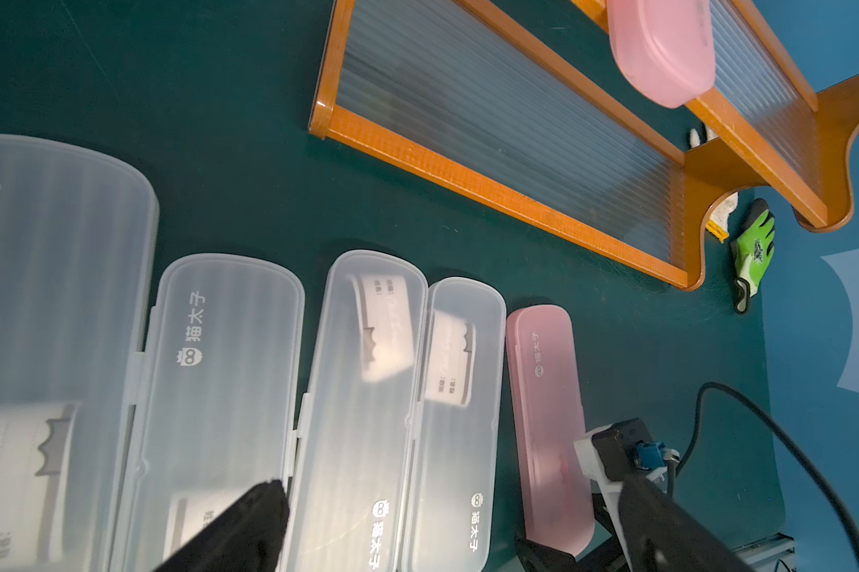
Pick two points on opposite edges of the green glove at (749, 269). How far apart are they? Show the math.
Actual size ≈ 19.0 cm
Edges: (747, 310), (755, 199)
Size in pixels = √((755 − 747)² + (310 − 199)²) = 111 px
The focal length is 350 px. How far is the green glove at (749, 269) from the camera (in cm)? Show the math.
Distance from the camera = focal length × actual size / size in pixels = 350 × 19.0 / 111 = 59.9 cm
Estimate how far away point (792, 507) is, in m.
0.568
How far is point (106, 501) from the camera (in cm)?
16.6
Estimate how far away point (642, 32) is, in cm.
16.1
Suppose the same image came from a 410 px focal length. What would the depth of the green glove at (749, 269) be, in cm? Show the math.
Distance from the camera = focal length × actual size / size in pixels = 410 × 19.0 / 111 = 70.2 cm
